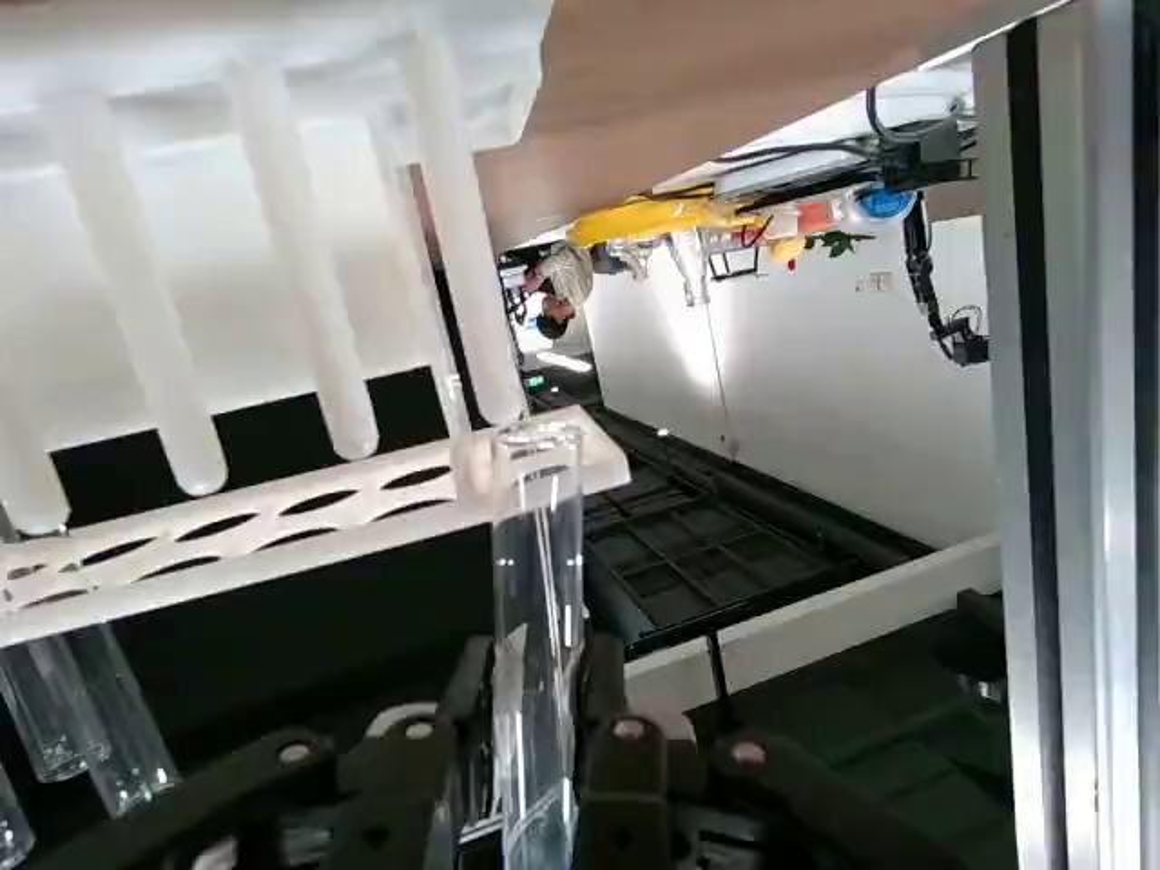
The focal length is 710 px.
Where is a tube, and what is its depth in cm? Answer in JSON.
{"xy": [537, 526], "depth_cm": 13.6}
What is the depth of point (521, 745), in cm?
13.9
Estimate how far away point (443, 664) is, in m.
1.442
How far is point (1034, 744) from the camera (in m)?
0.262
